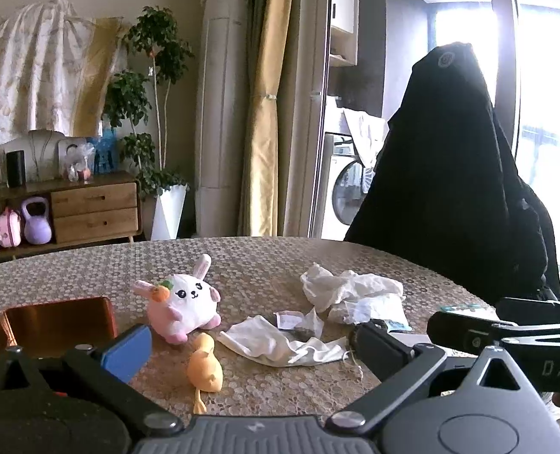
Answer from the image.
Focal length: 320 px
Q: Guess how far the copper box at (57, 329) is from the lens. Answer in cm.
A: roughly 37.8 centimetres
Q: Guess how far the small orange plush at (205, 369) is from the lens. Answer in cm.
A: roughly 34.0 centimetres
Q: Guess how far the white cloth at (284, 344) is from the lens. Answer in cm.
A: roughly 42.5 centimetres
